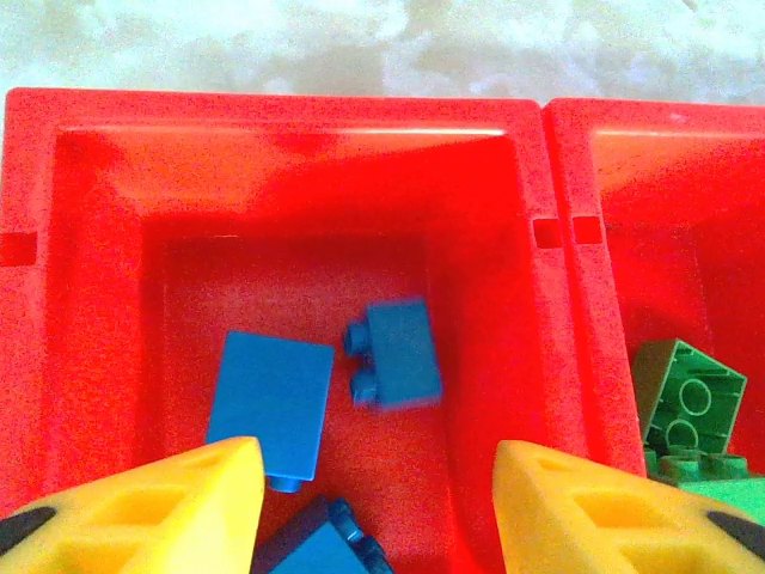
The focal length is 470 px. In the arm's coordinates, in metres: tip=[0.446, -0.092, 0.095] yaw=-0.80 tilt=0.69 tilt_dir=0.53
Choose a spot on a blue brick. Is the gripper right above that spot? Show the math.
Blue brick: pixel (271, 391)
Where the gripper would land: (335, 431)
Offset right in the image ≈ -0.022 m
Offset up in the image ≈ 0.015 m
Image right, in the arm's axes = (cos(yaw), sin(yaw)) = (cos(-0.80), sin(-0.80)) = (0.697, -0.717)
Image up, in the arm's axes = (-sin(yaw), cos(yaw)) = (0.717, 0.697)
Move = offset right * image right + offset up * image up = -0.022 * (0.697, -0.717) + 0.015 * (0.717, 0.697) = (-0.005, 0.026) m
New position = tip + move = (0.446, -0.092) + (-0.005, 0.026) = (0.441, -0.066) m
Length of the move = sqrt((-0.005)^2 + 0.026^2) = 0.026 m
Lined up (within 0.02 m)? 0.026 >= 0.02, so no
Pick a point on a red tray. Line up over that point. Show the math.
Red tray: pixel (171, 220)
Where the gripper would land: (335, 431)
Offset right in the image ≈ -0.056 m
Offset up in the image ≈ 0.067 m
Image right, in the arm's axes = (cos(yaw), sin(yaw)) = (cos(-0.80), sin(-0.80)) = (0.697, -0.717)
Image up, in the arm's axes = (-sin(yaw), cos(yaw)) = (0.717, 0.697)
Move = offset right * image right + offset up * image up = -0.056 * (0.697, -0.717) + 0.067 * (0.717, 0.697) = (0.009, 0.087) m
New position = tip + move = (0.446, -0.092) + (0.009, 0.087) = (0.455, -0.005) m
Length of the move = sqrt(0.009^2 + 0.087^2) = 0.087 m
Lined up already (within 0.02 m)? 0.087 >= 0.02, so no
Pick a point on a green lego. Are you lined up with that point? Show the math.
Green lego: pixel (689, 395)
Where the gripper would land: (335, 431)
Offset right in the image ≈ 0.130 m
Offset up in the image ≈ 0.013 m
Image right, in the arm's axes = (cos(yaw), sin(yaw)) = (cos(-0.80), sin(-0.80)) = (0.697, -0.717)
Image up, in the arm's axes = (-sin(yaw), cos(yaw)) = (0.717, 0.697)
Move = offset right * image right + offset up * image up = 0.130 * (0.697, -0.717) + 0.013 * (0.717, 0.697) = (0.100, -0.084) m
New position = tip + move = (0.446, -0.092) + (0.100, -0.084) = (0.546, -0.176) m
Length of the move = sqrt(0.100^2 + (-0.084)^2) = 0.131 m
Lined up (within 0.02 m)? 0.131 >= 0.02, so no
